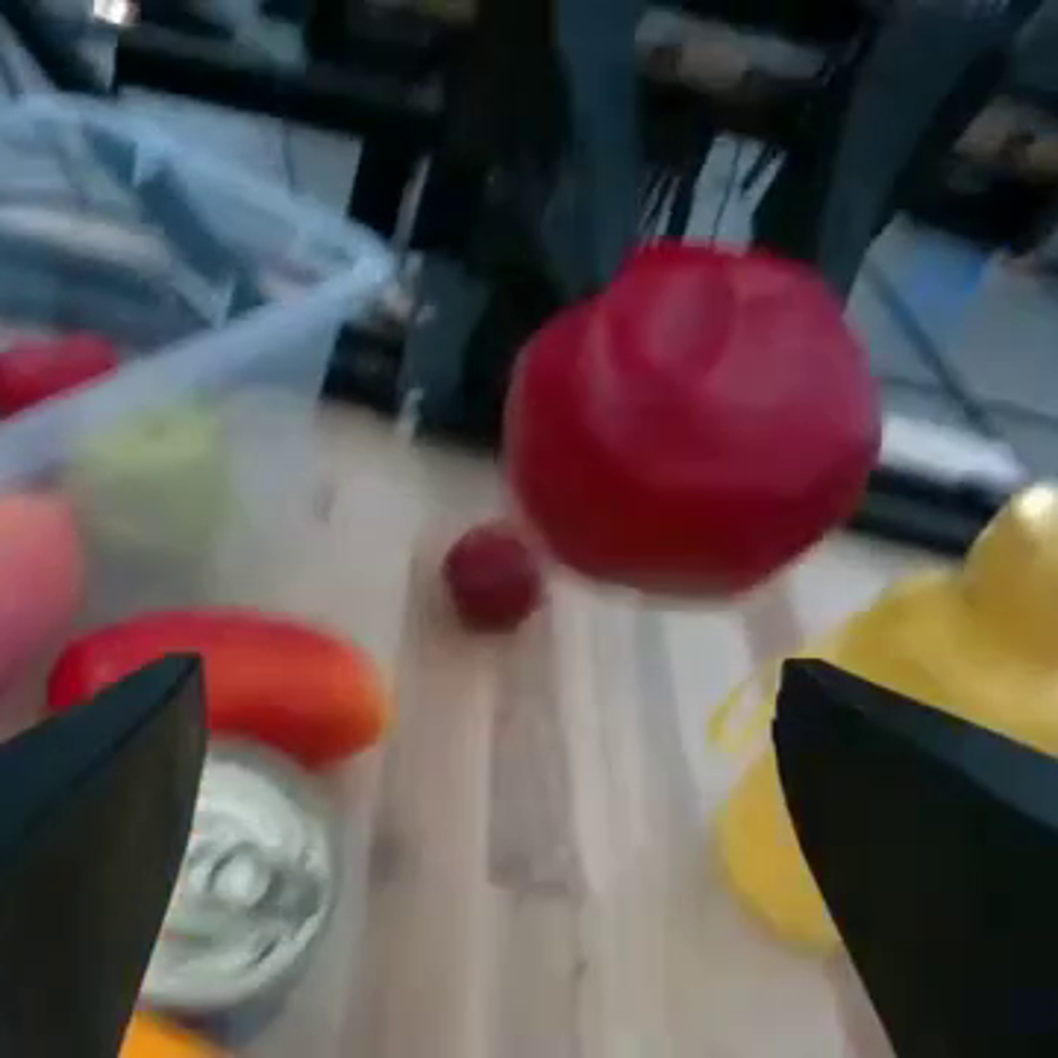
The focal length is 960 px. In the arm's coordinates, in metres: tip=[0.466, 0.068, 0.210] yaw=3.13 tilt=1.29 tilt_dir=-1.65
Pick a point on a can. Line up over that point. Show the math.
Can: at (254, 894)
Going straight down, the gripper lands: below the picture
Error right in the picture ≈ -0.013 m
Error up in the picture ≈ 0.084 m
Picture right, in the arm's axes = (cos(yaw), sin(yaw)) = (cos(3.13), sin(3.13)) = (-1.000, 0.012)
Picture up, in the arm's axes = (-sin(yaw), cos(yaw)) = (-0.012, -1.000)
Move = error right × picture right + error up × picture up = -0.013 × (-1.000, 0.012) + 0.084 × (-0.012, -1.000) = (0.012, -0.084) m
Goal = tip + move = (0.466, 0.068) + (0.012, -0.084) = (0.478, -0.016) m
Length of the move = √(0.012² + (-0.084)²) = 0.085 m
Lined up to begin with (within 0.02 m)? 0.085 ≥ 0.02, so no
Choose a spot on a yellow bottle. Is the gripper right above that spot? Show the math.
Yellow bottle: at (983, 636)
Going straight down, the gripper lands: below the picture
Error right in the picture ≈ 0.184 m
Error up in the picture ≈ 0.132 m
Picture right, in the arm's axes = (cos(yaw), sin(yaw)) = (cos(3.13), sin(3.13)) = (-1.000, 0.012)
Picture up, in the arm's axes = (-sin(yaw), cos(yaw)) = (-0.012, -1.000)
Move = error right × picture right + error up × picture up = 0.184 × (-1.000, 0.012) + 0.132 × (-0.012, -1.000) = (-0.186, -0.130) m
Goal = tip + move = (0.466, 0.068) + (-0.186, -0.130) = (0.280, -0.062) m
Length of the move = √((-0.186)² + (-0.130)²) = 0.227 m
Lined up (within 0.02 m)? 0.227 ≥ 0.02, so no
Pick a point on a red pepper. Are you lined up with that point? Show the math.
Red pepper: at (292, 680)
Going straight down, the gripper lands: below the picture
Error right in the picture ≈ -0.011 m
Error up in the picture ≈ 0.160 m
Picture right, in the arm's axes = (cos(yaw), sin(yaw)) = (cos(3.13), sin(3.13)) = (-1.000, 0.012)
Picture up, in the arm's axes = (-sin(yaw), cos(yaw)) = (-0.012, -1.000)
Move = error right × picture right + error up × picture up = -0.011 × (-1.000, 0.012) + 0.160 × (-0.012, -1.000) = (0.009, -0.160) m
Goal = tip + move = (0.466, 0.068) + (0.009, -0.160) = (0.475, -0.092) m
Length of the move = √(0.009² + (-0.160)²) = 0.160 m
Lined up (within 0.02 m)? 0.160 ≥ 0.02, so no
